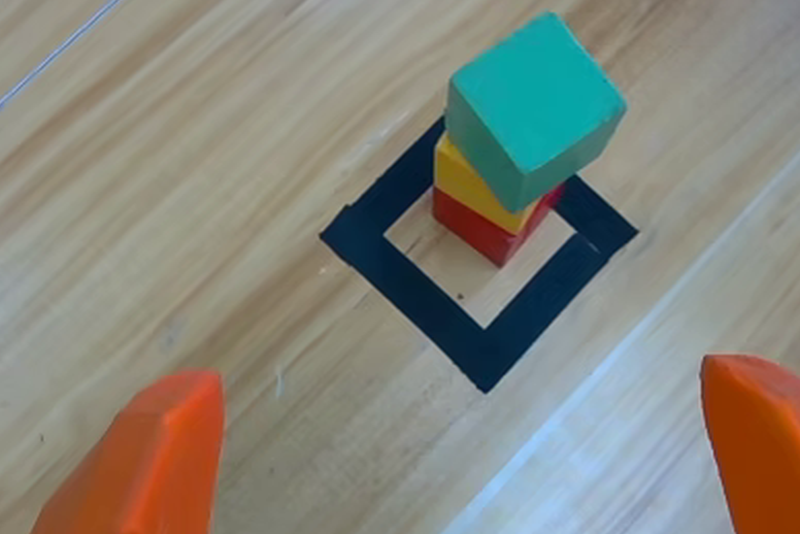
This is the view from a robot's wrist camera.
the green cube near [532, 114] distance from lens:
24.9 centimeters
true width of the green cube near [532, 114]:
5.1 centimeters
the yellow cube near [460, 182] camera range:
30.7 centimeters
